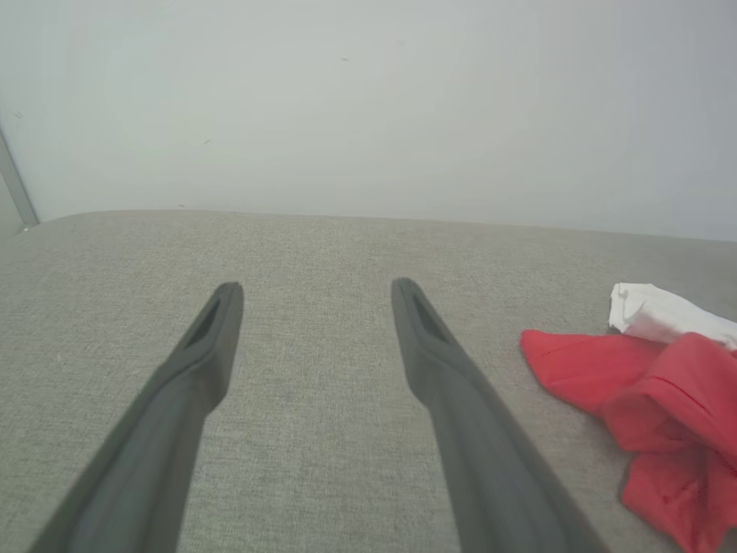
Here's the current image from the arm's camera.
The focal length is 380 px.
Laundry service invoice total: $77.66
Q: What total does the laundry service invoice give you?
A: The laundry service invoice total is $77.66.
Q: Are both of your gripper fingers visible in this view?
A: Yes, both of my gripper fingers are visible.
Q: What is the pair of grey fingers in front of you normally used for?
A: They are normally used for grasping and holding objects.
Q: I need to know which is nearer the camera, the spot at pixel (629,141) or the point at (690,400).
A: point at (690,400)
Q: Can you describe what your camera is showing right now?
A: I see a grey, fabric-like surface with a plain pale wall or panel behind it. A crumpled red cloth item lies on the right, with a piece of white material beside it. My two grey gripper fingers reach in from the bottom of the view.
